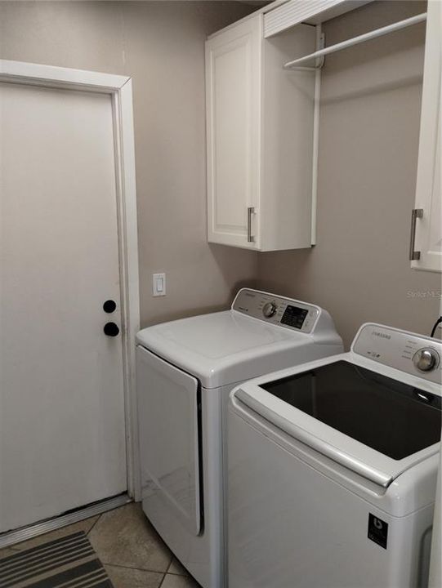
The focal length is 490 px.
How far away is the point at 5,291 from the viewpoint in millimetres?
2143

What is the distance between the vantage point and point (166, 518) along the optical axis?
2.16m

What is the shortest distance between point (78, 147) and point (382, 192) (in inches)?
53.0

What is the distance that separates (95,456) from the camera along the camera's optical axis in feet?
8.14

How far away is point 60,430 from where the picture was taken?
237 cm

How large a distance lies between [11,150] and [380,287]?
1.67 m

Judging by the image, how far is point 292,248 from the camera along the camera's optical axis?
232cm

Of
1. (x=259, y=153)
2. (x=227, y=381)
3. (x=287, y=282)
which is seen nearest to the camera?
(x=227, y=381)

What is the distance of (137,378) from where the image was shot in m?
2.30

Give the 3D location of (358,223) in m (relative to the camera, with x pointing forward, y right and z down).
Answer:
(2.15, 0.60, -0.31)

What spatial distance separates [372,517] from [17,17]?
214cm

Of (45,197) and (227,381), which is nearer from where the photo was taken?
(227,381)

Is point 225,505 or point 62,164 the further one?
point 62,164

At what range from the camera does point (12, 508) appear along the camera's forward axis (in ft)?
7.59

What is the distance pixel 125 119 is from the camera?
2.20 m

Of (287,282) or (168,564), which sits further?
(287,282)

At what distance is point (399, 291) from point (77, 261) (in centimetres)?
144

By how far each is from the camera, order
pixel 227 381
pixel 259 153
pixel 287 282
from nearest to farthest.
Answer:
pixel 227 381 < pixel 259 153 < pixel 287 282

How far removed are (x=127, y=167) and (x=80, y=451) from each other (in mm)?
1409

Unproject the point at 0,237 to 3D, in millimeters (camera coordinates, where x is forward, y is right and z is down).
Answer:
(2092, -945, -243)

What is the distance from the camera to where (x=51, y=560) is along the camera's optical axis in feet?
7.09

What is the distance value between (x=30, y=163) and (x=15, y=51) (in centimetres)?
43

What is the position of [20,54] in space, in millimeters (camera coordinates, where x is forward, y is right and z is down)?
(1961, -804, -963)
